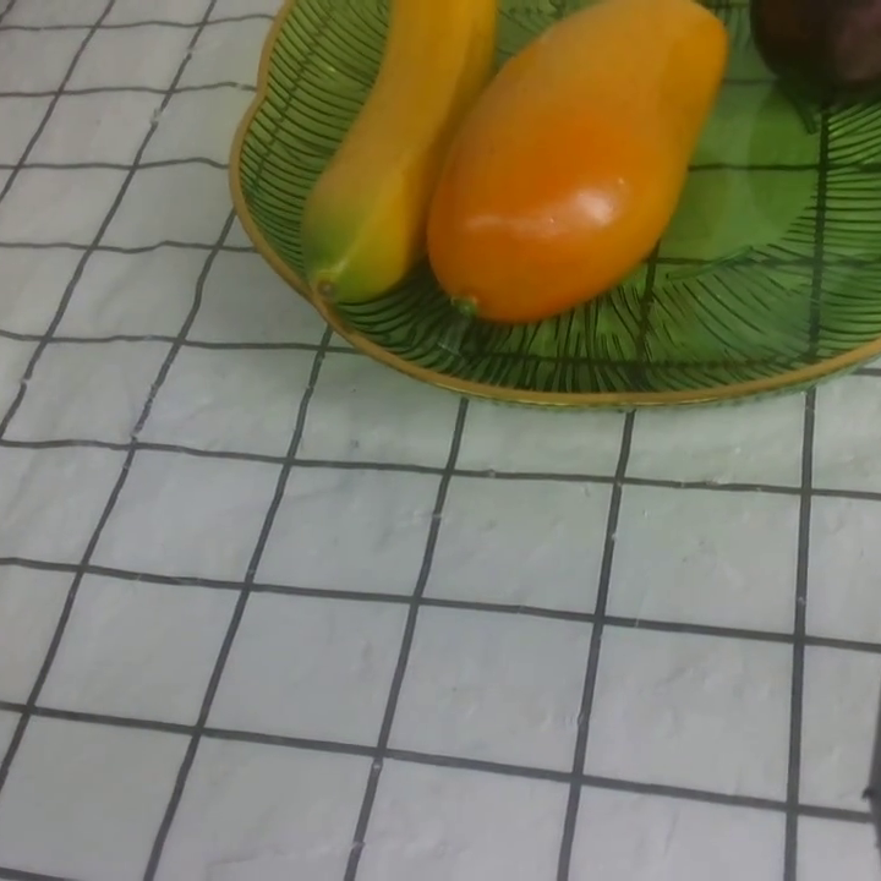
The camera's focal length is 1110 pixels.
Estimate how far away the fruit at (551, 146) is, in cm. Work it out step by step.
Actual size ≈ 6.3 cm
Edges: (467, 115), (679, 193)
Size in the image = √((679 - 467)² + (193 - 115)²) = 226 px
Depth = focal length × actual size / size in the image = 1110 × 6.3 / 226 = 30.9 cm
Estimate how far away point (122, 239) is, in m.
0.381
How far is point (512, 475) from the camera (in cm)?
30.0
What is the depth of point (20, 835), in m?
0.269
